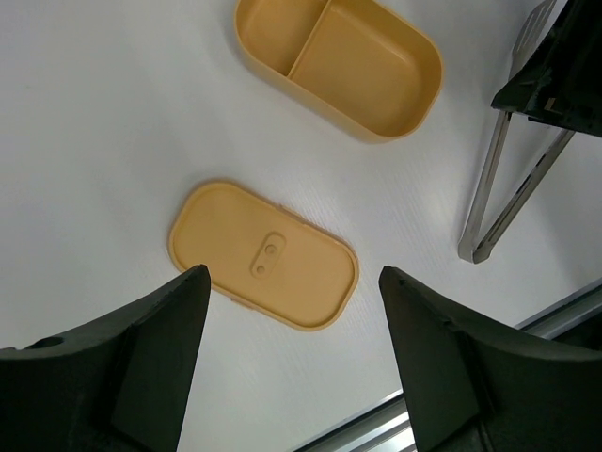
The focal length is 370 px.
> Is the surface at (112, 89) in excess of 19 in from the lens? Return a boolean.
False
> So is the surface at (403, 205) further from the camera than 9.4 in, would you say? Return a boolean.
True
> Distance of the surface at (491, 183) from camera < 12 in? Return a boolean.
False
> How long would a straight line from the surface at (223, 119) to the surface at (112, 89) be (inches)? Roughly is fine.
Around 4 in
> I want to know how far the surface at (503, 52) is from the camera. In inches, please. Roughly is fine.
Around 15 in
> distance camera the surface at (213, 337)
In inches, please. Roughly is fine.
Around 14 in
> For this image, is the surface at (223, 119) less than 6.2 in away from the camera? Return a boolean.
False
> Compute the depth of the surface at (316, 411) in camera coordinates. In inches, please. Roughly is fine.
Around 15 in
